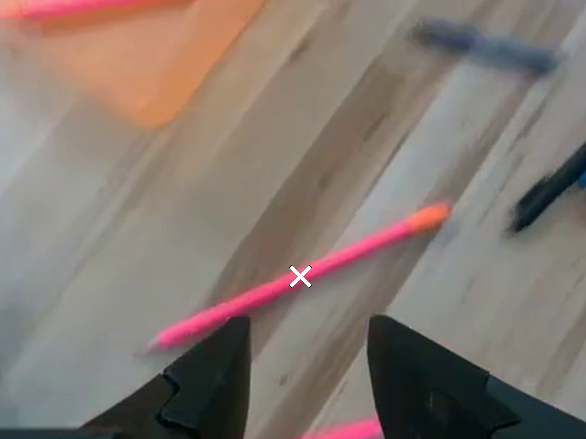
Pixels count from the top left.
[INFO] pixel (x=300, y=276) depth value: 262 millimetres.
